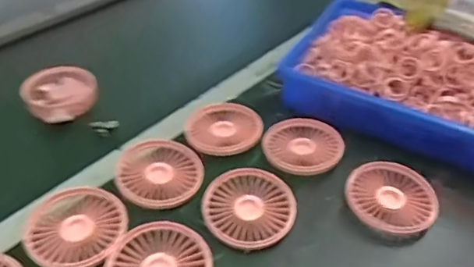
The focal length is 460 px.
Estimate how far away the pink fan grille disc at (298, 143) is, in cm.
52.2
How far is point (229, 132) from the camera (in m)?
0.527
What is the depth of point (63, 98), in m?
0.579
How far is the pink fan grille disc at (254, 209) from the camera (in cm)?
45.2
